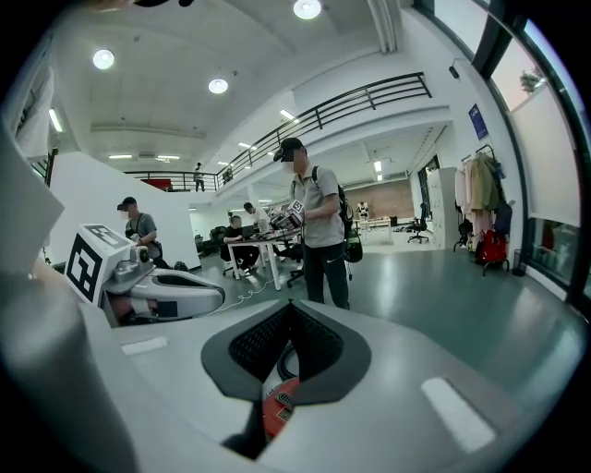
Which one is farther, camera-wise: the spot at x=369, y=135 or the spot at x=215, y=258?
the spot at x=215, y=258
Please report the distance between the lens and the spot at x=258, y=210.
2.83 m
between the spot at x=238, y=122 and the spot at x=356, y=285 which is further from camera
the spot at x=238, y=122
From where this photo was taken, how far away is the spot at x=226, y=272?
2.93 m
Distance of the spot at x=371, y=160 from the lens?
3.57 m
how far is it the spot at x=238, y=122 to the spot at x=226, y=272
5.00 m
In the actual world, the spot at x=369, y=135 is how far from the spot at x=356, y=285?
2.58 m
